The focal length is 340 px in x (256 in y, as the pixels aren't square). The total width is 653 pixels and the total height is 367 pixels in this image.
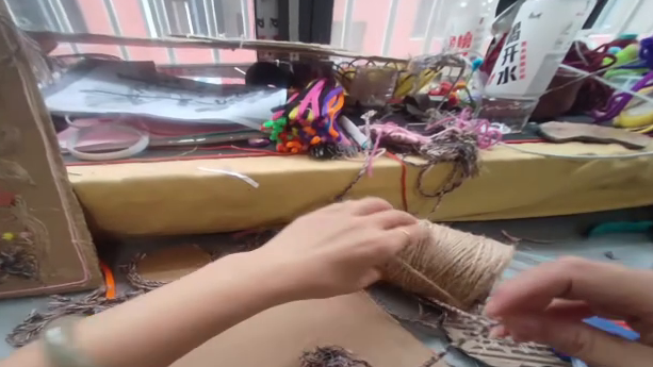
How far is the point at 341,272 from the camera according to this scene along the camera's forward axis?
0.193 metres

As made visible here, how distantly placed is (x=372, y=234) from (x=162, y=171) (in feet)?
0.727

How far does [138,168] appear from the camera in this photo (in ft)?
1.063

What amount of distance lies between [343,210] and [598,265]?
14.5cm

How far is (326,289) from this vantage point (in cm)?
18.7

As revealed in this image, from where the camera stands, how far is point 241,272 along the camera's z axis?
6.54 inches

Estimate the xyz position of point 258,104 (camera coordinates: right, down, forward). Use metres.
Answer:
(-0.082, -0.115, 0.428)

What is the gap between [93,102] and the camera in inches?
15.59

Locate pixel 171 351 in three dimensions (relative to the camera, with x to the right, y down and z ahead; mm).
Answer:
(-71, 100, 126)

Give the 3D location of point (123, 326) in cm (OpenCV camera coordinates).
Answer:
(-9.1, 8.3, 12.4)

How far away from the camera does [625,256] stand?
1.408ft

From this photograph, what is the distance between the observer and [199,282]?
156 mm

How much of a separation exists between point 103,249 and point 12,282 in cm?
10.6

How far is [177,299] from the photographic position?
5.63 inches

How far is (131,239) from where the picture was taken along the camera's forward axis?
14.54 inches
